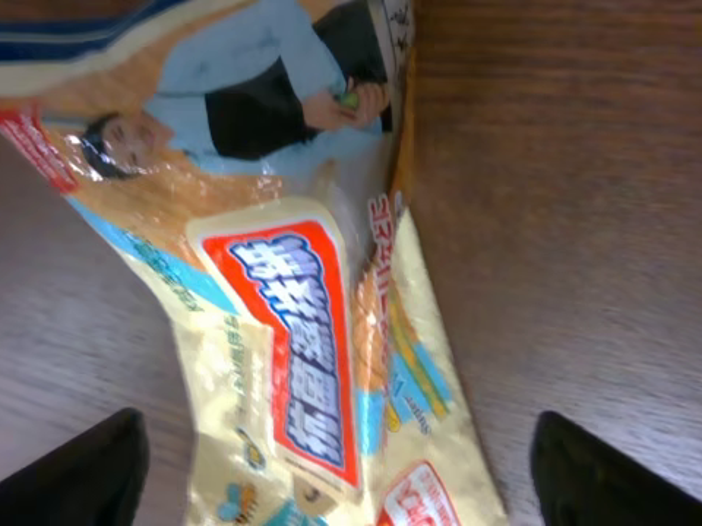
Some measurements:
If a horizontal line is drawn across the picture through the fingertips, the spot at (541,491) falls below it.
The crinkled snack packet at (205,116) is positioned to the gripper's left.
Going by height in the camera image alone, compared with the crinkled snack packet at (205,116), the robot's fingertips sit lower.
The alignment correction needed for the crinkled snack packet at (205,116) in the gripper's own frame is 0.033 meters to the left and 0.055 meters up.
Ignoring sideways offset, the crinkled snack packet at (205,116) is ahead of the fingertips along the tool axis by 0.049 meters.
